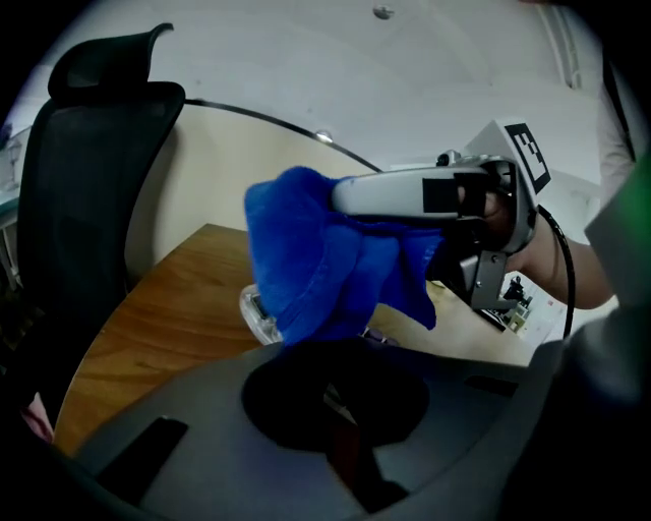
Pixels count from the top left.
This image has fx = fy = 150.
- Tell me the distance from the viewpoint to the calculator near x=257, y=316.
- It's 12.0 centimeters away.
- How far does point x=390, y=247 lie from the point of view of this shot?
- Approximately 8.9 centimeters.
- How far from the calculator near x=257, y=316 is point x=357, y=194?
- Estimated: 12.2 centimeters.
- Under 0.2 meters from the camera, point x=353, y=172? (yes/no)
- No.
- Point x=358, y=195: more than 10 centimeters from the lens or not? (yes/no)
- No.
